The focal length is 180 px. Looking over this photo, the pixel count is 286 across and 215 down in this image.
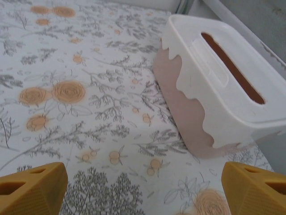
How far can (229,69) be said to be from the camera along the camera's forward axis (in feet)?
0.713

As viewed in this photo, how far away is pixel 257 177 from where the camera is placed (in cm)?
7.3

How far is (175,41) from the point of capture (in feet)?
0.746

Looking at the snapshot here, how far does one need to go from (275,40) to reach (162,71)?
8.30 inches

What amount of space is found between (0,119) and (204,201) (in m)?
0.237

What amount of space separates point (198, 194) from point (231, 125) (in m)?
0.089

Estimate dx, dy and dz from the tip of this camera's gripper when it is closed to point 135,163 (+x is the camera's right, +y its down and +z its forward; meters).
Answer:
(-0.009, 0.029, 0.104)

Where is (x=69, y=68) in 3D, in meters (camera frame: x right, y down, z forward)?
(-0.107, -0.056, 0.254)

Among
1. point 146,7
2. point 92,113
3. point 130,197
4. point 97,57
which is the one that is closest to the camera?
point 130,197

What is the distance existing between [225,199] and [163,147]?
0.091 m

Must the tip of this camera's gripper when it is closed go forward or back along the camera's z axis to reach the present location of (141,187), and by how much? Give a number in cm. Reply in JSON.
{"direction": "forward", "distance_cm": 9.0}

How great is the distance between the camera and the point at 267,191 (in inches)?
2.49

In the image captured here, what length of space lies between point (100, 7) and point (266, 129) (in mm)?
390

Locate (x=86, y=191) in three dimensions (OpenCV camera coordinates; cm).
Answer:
(-5.4, 8.0, 16.7)

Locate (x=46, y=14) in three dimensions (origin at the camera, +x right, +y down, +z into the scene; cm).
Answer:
(-17.7, -16.9, 31.8)

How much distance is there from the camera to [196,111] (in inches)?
7.79

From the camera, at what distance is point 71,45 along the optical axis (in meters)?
0.285

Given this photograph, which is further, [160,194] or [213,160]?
[213,160]

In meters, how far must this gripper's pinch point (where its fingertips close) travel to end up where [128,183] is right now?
0.100

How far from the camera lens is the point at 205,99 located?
0.184m

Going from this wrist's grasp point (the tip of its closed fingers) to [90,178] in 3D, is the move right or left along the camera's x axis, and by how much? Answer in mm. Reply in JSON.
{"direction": "left", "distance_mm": 54}

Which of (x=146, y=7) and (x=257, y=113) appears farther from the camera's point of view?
(x=146, y=7)

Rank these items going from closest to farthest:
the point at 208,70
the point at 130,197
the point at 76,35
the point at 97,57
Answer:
the point at 130,197 < the point at 208,70 < the point at 97,57 < the point at 76,35

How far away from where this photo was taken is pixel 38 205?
0.071 meters

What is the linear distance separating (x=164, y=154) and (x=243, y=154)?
0.123 m

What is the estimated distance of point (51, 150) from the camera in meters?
0.180

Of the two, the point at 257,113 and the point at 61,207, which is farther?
the point at 257,113
